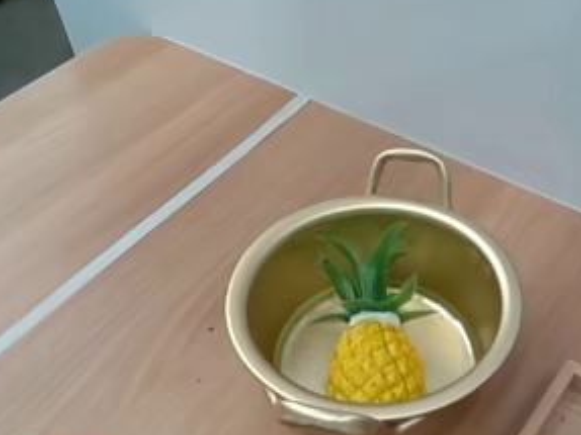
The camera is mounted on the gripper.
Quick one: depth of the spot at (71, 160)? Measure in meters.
The spot at (71, 160) appears at a camera distance of 0.663 meters.

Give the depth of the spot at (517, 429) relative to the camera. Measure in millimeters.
The camera sees the spot at (517, 429) at a depth of 444 millimeters.

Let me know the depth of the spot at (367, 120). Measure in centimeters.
Measured from the camera, the spot at (367, 120) is 66.8 centimeters away.

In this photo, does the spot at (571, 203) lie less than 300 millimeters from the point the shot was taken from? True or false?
false

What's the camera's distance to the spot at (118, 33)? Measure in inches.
The spot at (118, 33) lies at roughly 33.0 inches from the camera.

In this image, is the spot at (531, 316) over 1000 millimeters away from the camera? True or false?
false

